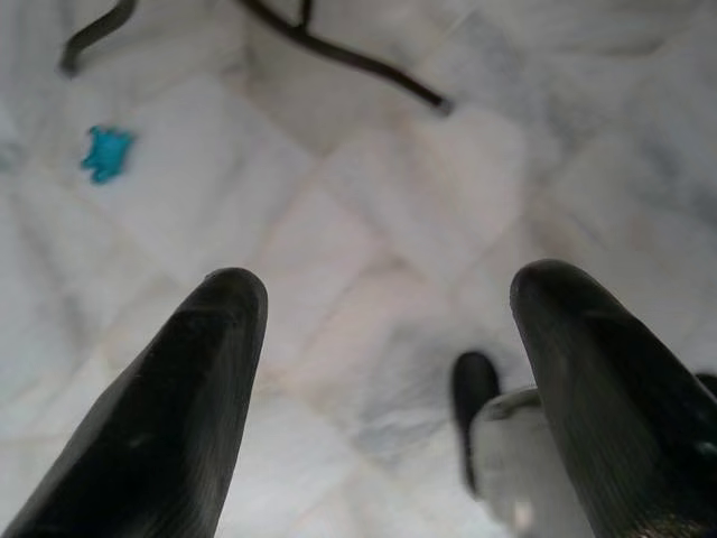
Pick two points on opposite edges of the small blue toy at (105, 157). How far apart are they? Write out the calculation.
True size ≈ 9.7 cm
Edges: (100, 184), (113, 127)
Size in pixels = √((113 − 100)² + (184 − 127)²) = 58 px
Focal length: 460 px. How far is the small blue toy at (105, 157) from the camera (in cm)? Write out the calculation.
Distance = focal length × true size ÷ size in pixels = 460 × 9.7 ÷ 58 = 76.9 cm
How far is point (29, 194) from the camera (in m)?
0.750
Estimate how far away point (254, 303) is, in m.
0.090
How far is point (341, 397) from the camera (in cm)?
62.6
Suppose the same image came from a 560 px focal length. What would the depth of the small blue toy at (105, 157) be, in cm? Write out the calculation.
Distance = focal length × true size ÷ size in pixels = 560 × 9.7 ÷ 58 = 93.7 cm
